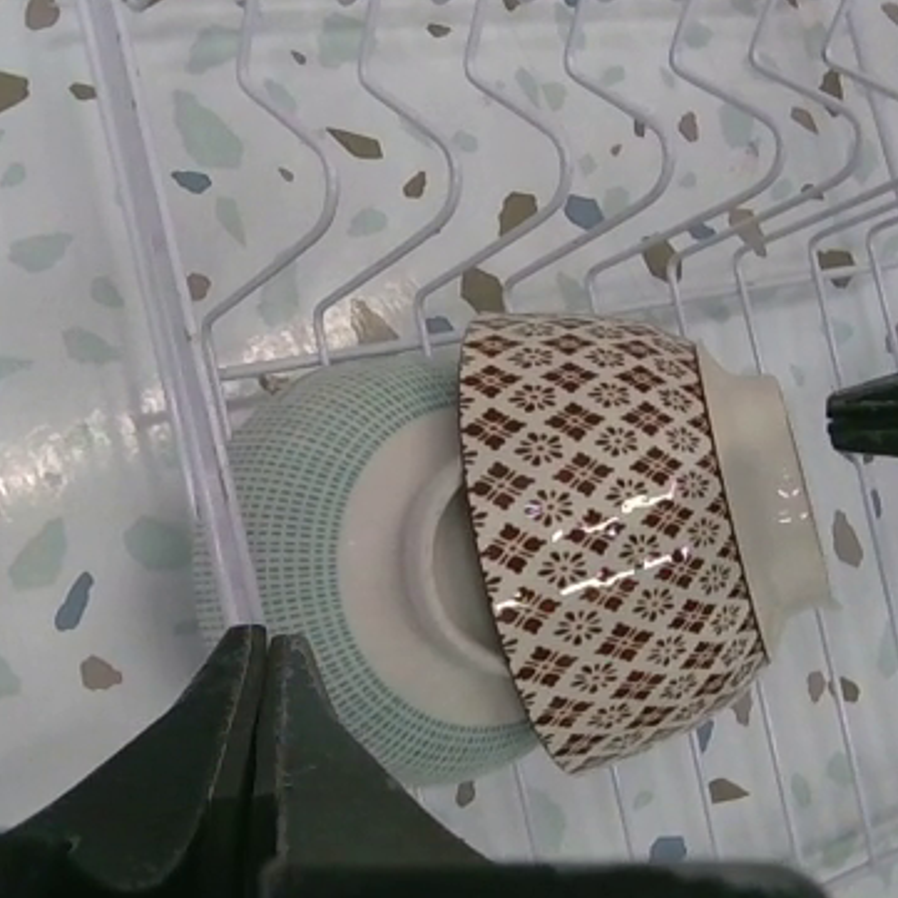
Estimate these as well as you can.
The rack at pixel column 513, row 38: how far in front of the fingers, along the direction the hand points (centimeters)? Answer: Around 24.5 centimeters forward.
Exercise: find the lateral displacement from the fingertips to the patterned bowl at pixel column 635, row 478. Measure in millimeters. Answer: Roughly 71 millimeters to the right.
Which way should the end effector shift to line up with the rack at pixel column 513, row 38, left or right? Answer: Hmm, right.
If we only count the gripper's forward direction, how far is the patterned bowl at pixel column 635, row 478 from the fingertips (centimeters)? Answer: Around 4.9 centimeters forward.
